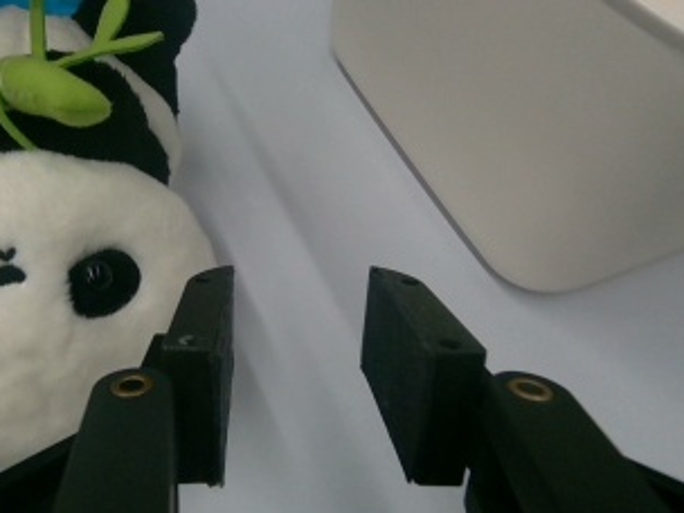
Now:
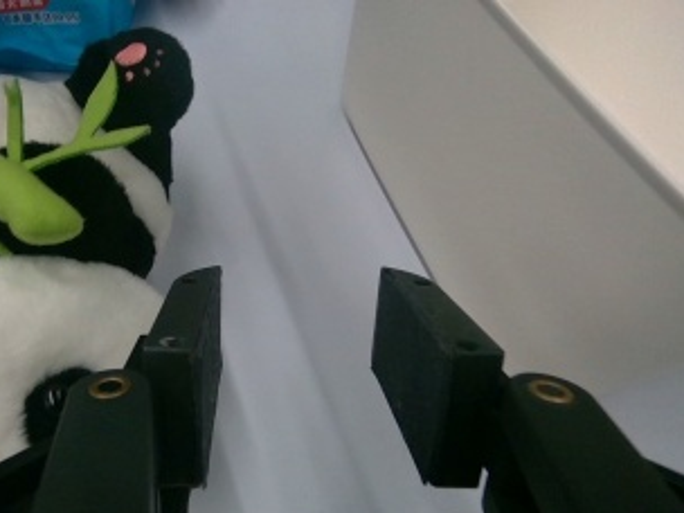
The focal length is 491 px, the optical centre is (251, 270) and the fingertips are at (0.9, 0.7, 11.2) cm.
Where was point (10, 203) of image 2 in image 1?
[42, 86]
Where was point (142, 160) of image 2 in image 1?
[151, 85]
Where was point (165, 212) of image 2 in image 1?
[175, 134]
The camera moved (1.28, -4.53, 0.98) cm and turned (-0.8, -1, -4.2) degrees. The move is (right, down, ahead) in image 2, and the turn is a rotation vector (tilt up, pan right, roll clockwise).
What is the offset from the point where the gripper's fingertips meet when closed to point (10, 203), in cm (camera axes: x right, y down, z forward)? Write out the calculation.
In image 1: (42, 86)
Lens distortion: small
Without the rotation = (42, 86) rotated by (0.8, 1, 4.2) degrees = (65, 65)
Shift in y = 65 − 203 = -138 px
Pixels from centre = 65 − 270 = -205 px
Depth = (focal length × move down − pixels from centre × move ahead) ÷ shift = (491 × (-4.53) − (-205) × 0.98) ÷ (-138) = (-2224.23 − (-200.9)) ÷ (-138) = -2023.33 ÷ (-138) = 14.7 cm
Right of the camera = (x − centre x) × depth ÷ focal length = (10 − 251) × 14.7 ÷ 491 = -7.2 cm
Down from the camera = (y − centre y) × depth ÷ focal length = (203 − 270) × 14.7 ÷ 491 = -2.0 cm
Offset = (right, down, depth) − fingertips = (-7.2, -2.0, 14.7) − (0.9, 0.7, 11.2) = (-8.1, -2.7, 3.5) cm
Would the fingertips close on that exact spot? no
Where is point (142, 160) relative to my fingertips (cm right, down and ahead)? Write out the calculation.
In image 1: (151, 85)
Lens distortion: small
Without the rotation = (151, 85) rotated by (0.8, 1, 4.2) degrees = (173, 71)
Shift in y = 71 − 160 = -89 px
Pixels from centre = 71 − 270 = -199 px
Depth = (focal length × move down − pixels from centre × move ahead) ÷ shift = (491 × (-4.53) − (-199) × 0.98) ÷ (-89) = (-2224.23 − (-195.02)) ÷ (-89) = -2029.21 ÷ (-89) = 22.8 cm
Right of the camera = (x − centre x) × depth ÷ focal length = (142 − 251) × 22.8 ÷ 491 = -5.1 cm
Down from the camera = (y − centre y) × depth ÷ focal length = (160 − 270) × 22.8 ÷ 491 = -5.1 cm
Offset = (right, down, depth) − fingertips = (-5.1, -5.1, 22.8) − (0.9, 0.7, 11.2) = (-6.0, -5.8, 11.6) cm
Would the fingertips close on that exact spot? no
